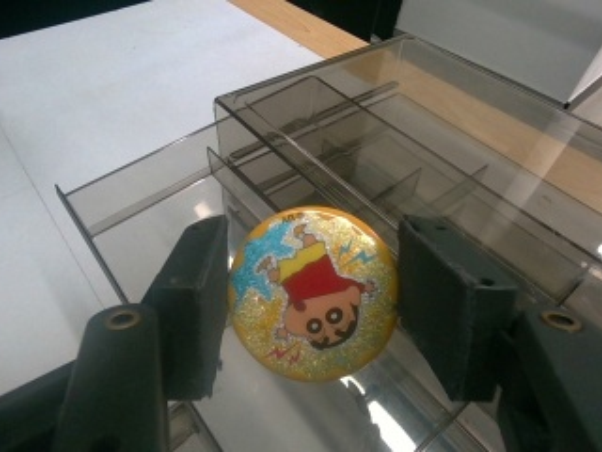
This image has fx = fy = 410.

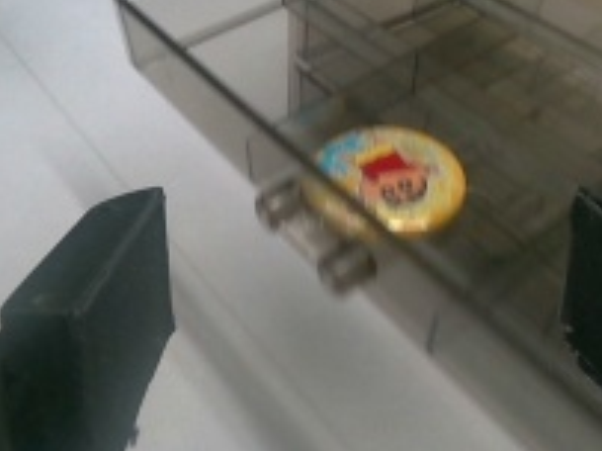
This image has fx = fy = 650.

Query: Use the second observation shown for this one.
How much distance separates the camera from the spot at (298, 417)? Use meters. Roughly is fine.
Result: 0.21
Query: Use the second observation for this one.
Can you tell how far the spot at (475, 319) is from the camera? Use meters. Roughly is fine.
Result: 0.13
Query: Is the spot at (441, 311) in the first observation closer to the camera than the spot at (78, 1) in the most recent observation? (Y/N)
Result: Y.
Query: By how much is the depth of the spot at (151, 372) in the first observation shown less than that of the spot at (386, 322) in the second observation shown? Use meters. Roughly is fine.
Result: 0.18
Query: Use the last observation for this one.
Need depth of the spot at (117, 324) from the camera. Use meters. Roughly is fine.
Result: 0.08
